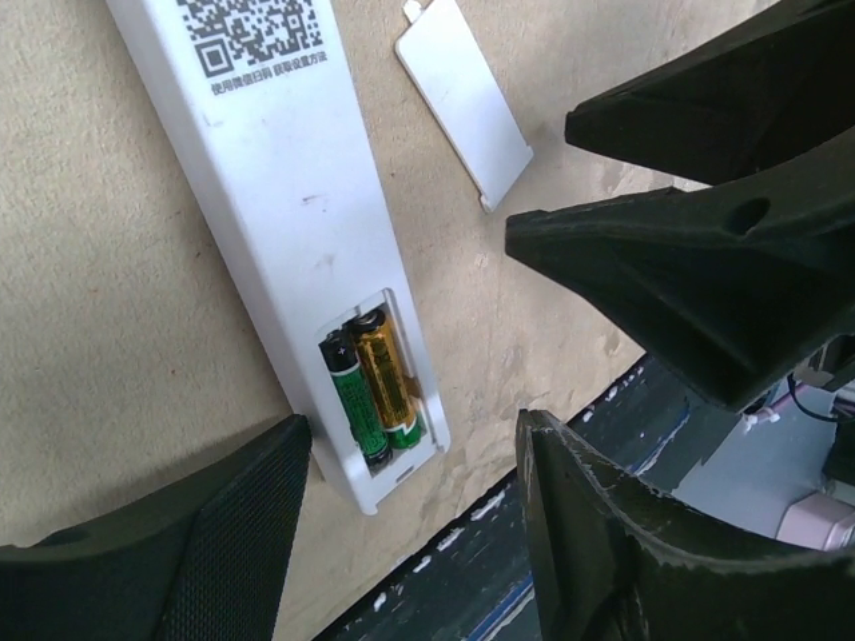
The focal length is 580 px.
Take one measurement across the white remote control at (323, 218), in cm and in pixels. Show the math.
True size ≈ 3.8 cm
Endpoints: (225, 264), (382, 192)
Size in the image = sqrt((382 - 225)^2 + (264 - 192)^2) = 173 px
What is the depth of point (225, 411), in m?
0.142
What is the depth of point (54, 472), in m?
0.119
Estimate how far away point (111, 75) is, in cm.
10.7
